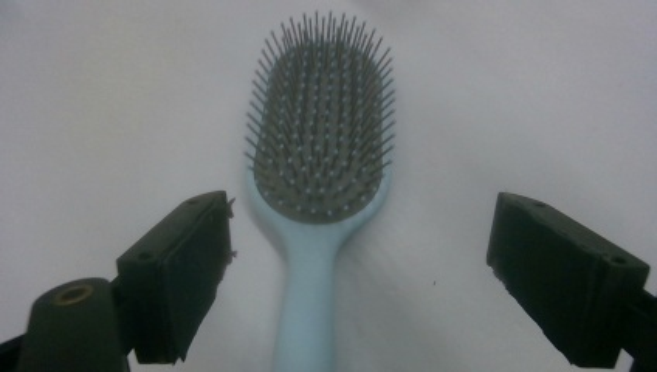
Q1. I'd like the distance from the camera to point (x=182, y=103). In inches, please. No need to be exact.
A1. About 8 inches.

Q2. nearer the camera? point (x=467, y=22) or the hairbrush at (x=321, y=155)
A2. The hairbrush at (x=321, y=155).

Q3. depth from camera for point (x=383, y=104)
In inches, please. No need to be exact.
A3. About 8 inches.

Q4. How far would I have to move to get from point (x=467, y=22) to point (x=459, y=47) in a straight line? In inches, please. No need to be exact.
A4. About 1 inch.

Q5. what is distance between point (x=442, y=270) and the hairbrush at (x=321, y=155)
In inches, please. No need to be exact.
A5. About 3 inches.

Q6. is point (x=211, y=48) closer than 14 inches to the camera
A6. Yes.

